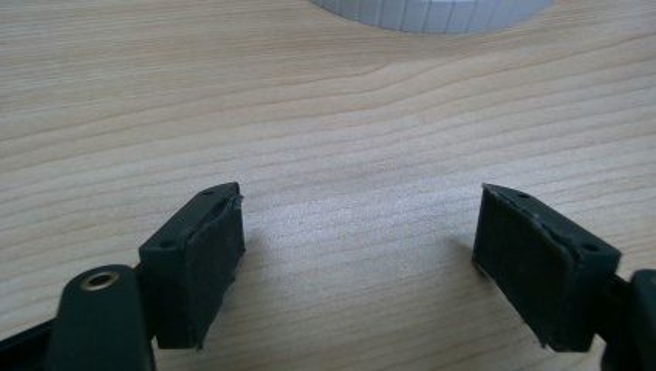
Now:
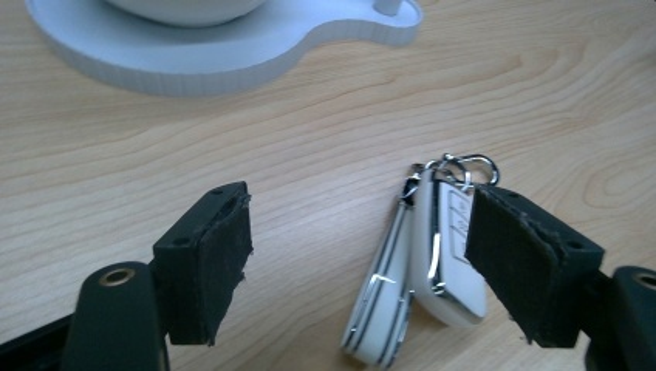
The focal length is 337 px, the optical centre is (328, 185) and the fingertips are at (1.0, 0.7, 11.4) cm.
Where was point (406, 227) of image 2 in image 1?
out of view
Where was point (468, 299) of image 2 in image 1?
out of view
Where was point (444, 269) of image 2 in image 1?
out of view
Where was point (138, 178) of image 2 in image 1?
[380, 120]
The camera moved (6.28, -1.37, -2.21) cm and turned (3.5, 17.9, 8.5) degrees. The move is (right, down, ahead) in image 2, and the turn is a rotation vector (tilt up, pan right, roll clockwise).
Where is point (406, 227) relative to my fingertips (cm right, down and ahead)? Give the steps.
Same point in image 1: out of view, so can't triangulate
Estimated depth ≈ 14.7 cm
Right of the camera = (x − centre x) × depth ÷ focal length = (406 − 328) × 14.7 ÷ 337 = 3.4 cm
Down from the camera = (y − centre y) × depth ÷ focal length = (227 − 185) × 14.7 ÷ 337 = 1.8 cm
Offset = (right, down, depth) − fingertips = (3.4, 1.8, 14.7) − (1.0, 0.7, 11.4) = (2.4, 1.1, 3.3) cm
Would the fingertips close on that exact spot? no
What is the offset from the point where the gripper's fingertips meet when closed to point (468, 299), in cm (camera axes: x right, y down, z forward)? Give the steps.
Same point in image 1: out of view, so can't triangulate
Estimated depth ≈ 12.2 cm
Right of the camera = (x − centre x) × depth ÷ focal length = (468 − 328) × 12.2 ÷ 337 = 5.1 cm
Down from the camera = (y − centre y) × depth ÷ focal length = (299 − 185) × 12.2 ÷ 337 = 4.1 cm
Offset = (right, down, depth) − fingertips = (5.1, 4.1, 12.2) − (1.0, 0.7, 11.4) = (4.1, 3.4, 0.8) cm
Would the fingertips close on that exact spot? no
